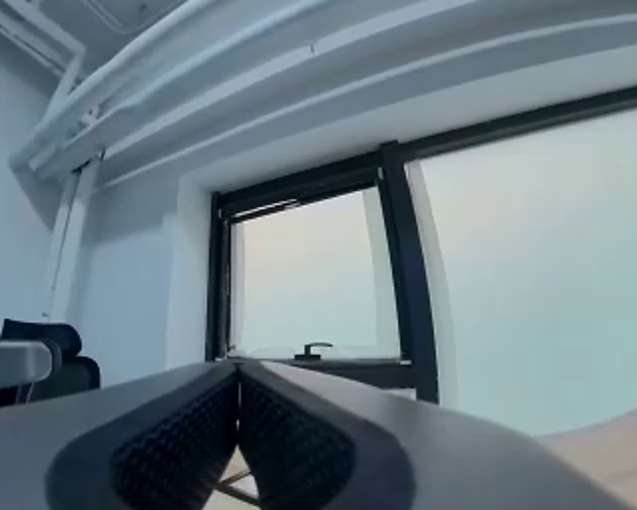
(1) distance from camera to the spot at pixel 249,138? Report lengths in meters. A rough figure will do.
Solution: The depth is 1.22 m.
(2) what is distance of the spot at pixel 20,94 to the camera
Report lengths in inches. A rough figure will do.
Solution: The camera is 49 in from the spot at pixel 20,94.
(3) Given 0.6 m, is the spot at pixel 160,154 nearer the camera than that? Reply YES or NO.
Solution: NO
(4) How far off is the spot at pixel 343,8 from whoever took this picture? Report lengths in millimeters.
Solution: Close to 795 mm.
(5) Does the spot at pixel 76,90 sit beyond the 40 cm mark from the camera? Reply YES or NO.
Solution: YES
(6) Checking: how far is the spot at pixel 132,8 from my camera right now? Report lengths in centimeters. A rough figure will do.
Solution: Somewhere near 154 cm.
